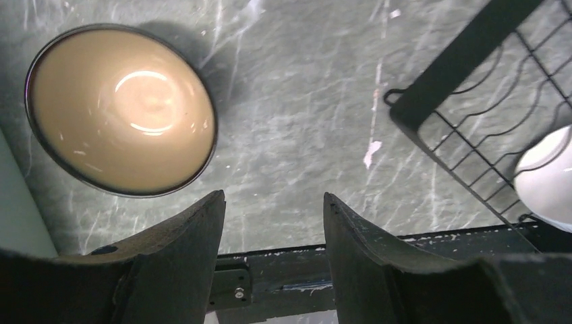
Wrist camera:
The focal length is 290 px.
Lateral shift needed to align the end effector with the brown bowl at (122,113)? Tell me briefly.
Answer:
13.8 cm left.
How far does the TCP still need to travel forward to reach the level of the white bowl at (543,183)? Tell me briefly.
Answer:
10.4 cm in the pointing direction.
Estimate how far from the lens the brown bowl at (122,113) is. Tell me briefly.
Answer:
Close to 25.4 cm.
If I wanted my jaws lined up with the white bowl at (543,183), how far would I slide sideways? Tell me briefly.
Answer:
I'd say 28.7 cm right.
